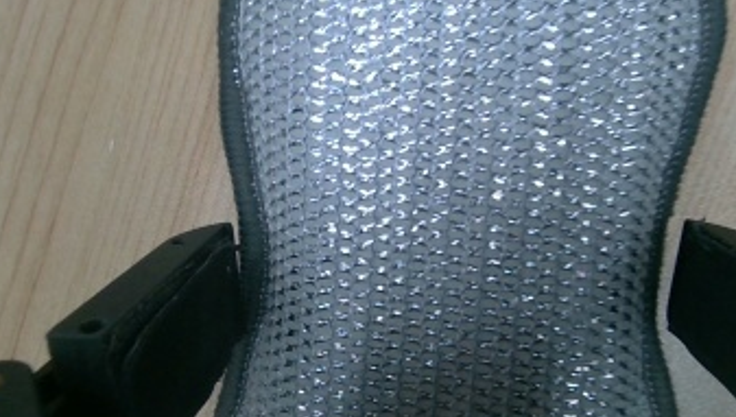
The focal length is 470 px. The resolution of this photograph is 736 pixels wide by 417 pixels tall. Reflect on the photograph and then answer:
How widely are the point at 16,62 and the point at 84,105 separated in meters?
0.018

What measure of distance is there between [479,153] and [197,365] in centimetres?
5.6

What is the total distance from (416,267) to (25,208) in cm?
9.4

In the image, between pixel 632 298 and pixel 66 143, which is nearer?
pixel 632 298

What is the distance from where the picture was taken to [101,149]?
11.1cm

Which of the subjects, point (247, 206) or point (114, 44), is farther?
point (114, 44)

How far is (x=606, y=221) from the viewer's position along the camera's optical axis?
7.6 centimetres

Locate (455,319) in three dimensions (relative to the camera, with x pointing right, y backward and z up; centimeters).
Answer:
(1.5, -7.9, -1.9)

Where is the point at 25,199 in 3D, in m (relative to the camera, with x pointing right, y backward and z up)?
(-0.079, -0.114, 0.002)

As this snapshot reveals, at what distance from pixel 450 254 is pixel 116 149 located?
0.080m

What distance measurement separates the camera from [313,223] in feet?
0.268

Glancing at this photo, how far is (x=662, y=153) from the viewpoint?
0.076 metres

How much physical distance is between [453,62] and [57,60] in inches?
3.57

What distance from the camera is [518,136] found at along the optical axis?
3.00 inches

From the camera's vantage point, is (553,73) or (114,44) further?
(114,44)

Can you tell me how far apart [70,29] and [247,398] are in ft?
0.294

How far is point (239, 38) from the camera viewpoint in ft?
0.271

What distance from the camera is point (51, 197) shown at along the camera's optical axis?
0.372 ft

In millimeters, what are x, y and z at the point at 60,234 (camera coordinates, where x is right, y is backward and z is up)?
(-71, -114, -6)

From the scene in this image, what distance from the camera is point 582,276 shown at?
77 millimetres

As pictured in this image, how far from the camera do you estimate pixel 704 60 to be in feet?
0.247
